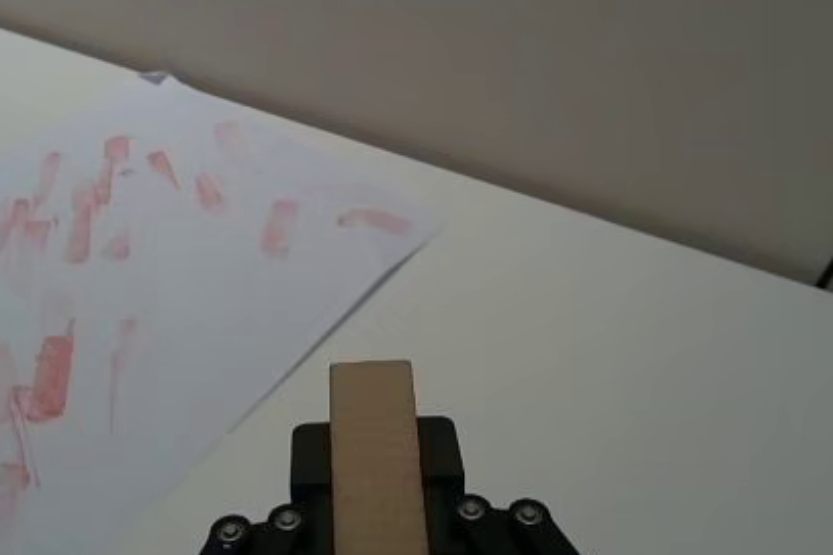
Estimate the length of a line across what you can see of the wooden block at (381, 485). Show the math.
Physical size ≈ 1.6 cm
Opposite edges: (332, 488), (420, 483)
Size in the image = sqrt((420 - 332)^2 + (488 - 483)^2) = 88 px
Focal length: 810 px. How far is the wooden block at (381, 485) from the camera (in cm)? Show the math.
Depth = focal length * physical size / size in the image = 810 * 1.6 / 88 = 14.7 cm
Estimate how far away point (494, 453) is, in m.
0.314
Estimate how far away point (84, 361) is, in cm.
32.6
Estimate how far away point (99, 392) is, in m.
0.316
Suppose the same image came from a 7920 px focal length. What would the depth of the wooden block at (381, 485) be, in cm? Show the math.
Depth = focal length * physical size / size in the image = 7920 * 1.6 / 88 = 144.0 cm
